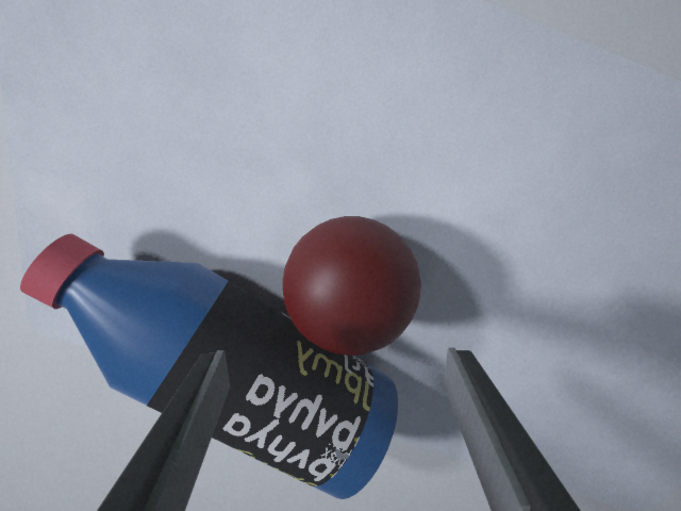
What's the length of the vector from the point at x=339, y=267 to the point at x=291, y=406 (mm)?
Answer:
66 mm
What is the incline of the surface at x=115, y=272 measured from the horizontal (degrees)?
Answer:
81°
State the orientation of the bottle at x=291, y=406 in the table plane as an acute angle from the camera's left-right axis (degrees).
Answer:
35°
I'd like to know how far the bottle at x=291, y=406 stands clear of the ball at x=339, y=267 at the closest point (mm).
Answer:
9 mm
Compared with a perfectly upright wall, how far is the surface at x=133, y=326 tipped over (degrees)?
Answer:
44°
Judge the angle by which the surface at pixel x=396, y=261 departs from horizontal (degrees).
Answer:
64°
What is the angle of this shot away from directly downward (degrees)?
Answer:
29°
